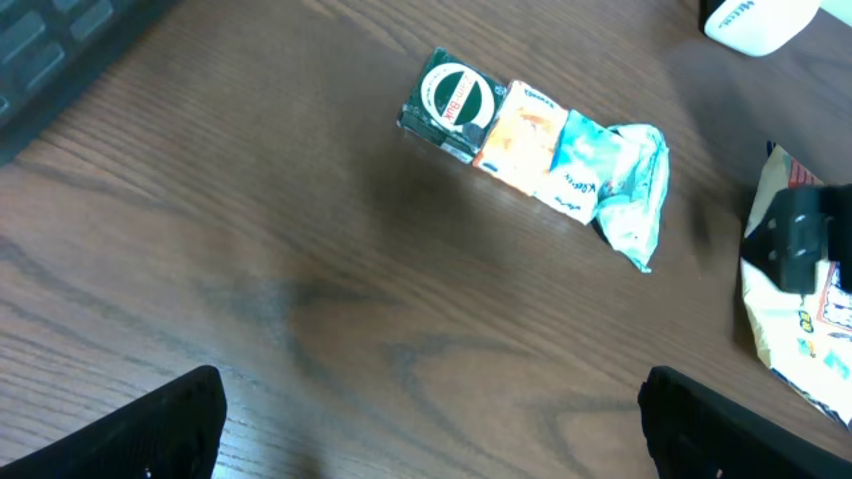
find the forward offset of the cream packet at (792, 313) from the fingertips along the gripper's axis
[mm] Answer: 207
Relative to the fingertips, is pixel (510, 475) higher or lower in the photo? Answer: lower
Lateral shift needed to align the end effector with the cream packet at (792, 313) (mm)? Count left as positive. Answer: -287
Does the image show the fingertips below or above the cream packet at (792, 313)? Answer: below
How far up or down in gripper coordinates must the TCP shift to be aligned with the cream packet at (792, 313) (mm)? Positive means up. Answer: -128
